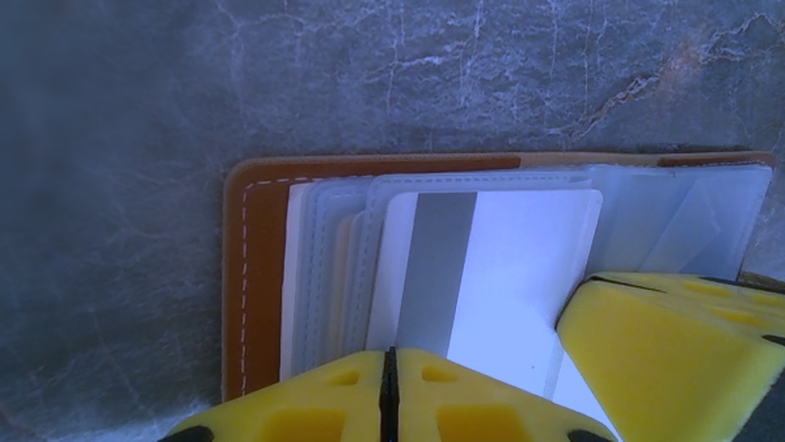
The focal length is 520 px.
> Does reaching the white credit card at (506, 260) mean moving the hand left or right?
right
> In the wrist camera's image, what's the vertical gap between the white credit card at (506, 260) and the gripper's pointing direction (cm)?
up by 1.2cm
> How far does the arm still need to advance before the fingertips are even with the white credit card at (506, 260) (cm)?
1.8cm
